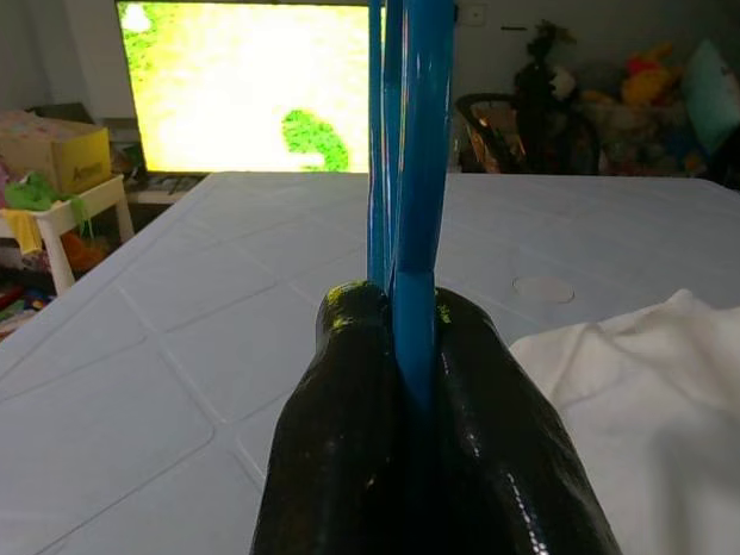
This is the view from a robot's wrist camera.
Query: Can you estimate how far the spot at x=404, y=138 is from the spot at x=97, y=457? In cm, please.
Result: 25.1 centimetres.
Query: Could you tell me how far apart the spot at x=197, y=268 and the spot at x=400, y=356 really are? In cm, please.
Result: 41.4 centimetres.
Query: Guess how far the spot at x=197, y=268 is from the lens. In cm, please.
Result: 45.0 centimetres.
Query: How far does the spot at x=230, y=386 lie from the point of view of this shot? In cm, please.
Result: 29.7 centimetres.
